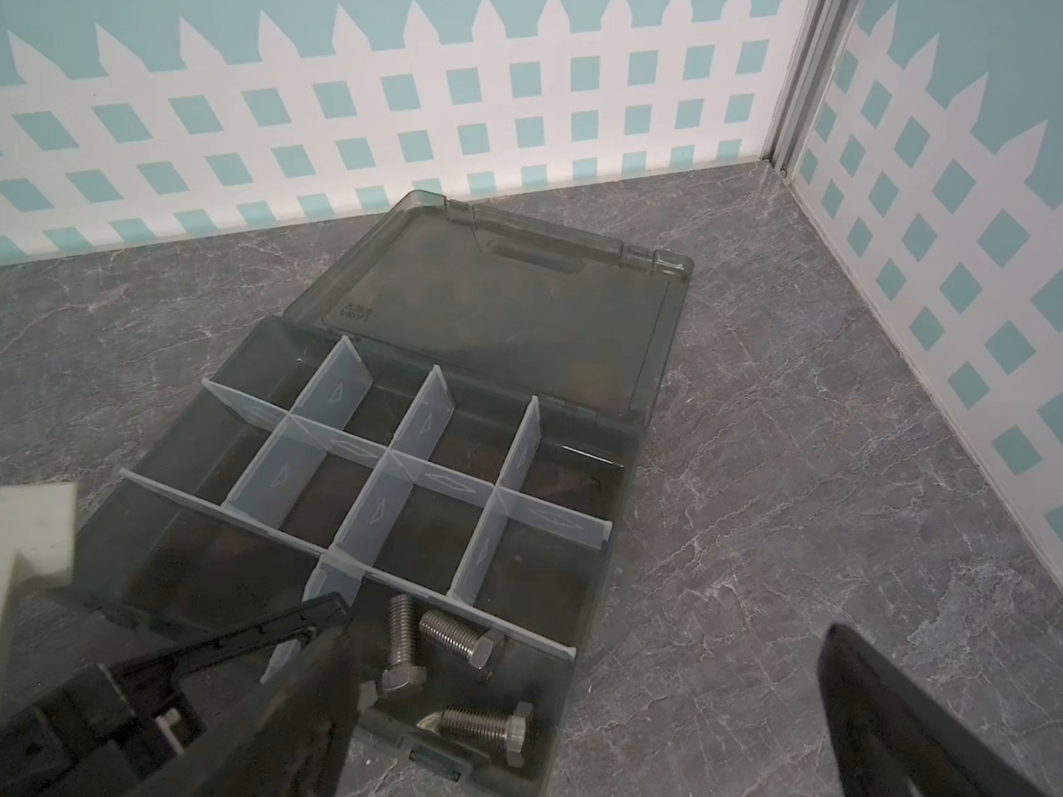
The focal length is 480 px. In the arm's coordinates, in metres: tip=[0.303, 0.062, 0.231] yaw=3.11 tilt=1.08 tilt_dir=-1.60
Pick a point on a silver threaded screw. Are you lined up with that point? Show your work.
Silver threaded screw: at (494, 731)
Going straight down, the gripper lands at: (586, 719)
Gap right in the picture ≈ -0.049 m
Gap up in the picture ≈ -0.007 m
Picture right, in the arm's axes = (cos(yaw), sin(yaw)) = (cos(3.11), sin(3.11)) = (-1.000, 0.032)
Picture up, in the arm's axes = (-sin(yaw), cos(yaw)) = (-0.032, -1.000)
Move = gap right × picture right + gap up × picture up = -0.049 × (-1.000, 0.032) + (-0.007) × (-0.032, -1.000) = (0.049, 0.005) m
Target = tip + move = (0.303, 0.062) + (0.049, 0.005) = (0.352, 0.067) m
Distance to move = √(0.049² + 0.005²) = 0.049 m
Lined up (within 0.02 m)? 0.049 ≥ 0.02, so no
